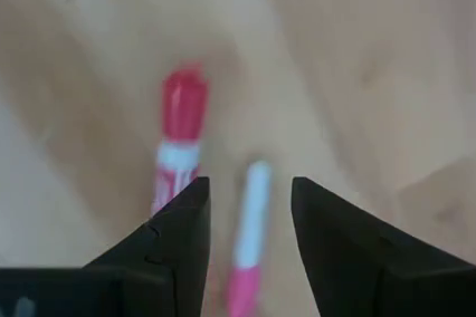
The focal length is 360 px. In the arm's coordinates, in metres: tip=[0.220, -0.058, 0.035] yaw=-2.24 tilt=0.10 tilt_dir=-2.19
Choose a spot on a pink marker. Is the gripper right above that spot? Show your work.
Pink marker: at (244, 282)
Where the gripper would land: (229, 126)
Gap right in the picture ≈ 0.008 m
Gap up in the picture ≈ -0.081 m
Picture right, in the arm's axes = (cos(yaw), sin(yaw)) = (cos(-2.24), sin(-2.24)) = (-0.620, -0.784)
Picture up, in the arm's axes = (-sin(yaw), cos(yaw)) = (0.784, -0.620)
Move = gap right × picture right + gap up × picture up = 0.008 × (-0.620, -0.784) + (-0.081) × (0.784, -0.620) = (-0.068, 0.044) m
Goal = tip + move = (0.220, -0.058) + (-0.068, 0.044) = (0.152, -0.014) m
Distance to move = √((-0.068)² + 0.044²) = 0.081 m
Lined up (within 0.02 m)? 0.081 ≥ 0.02, so no
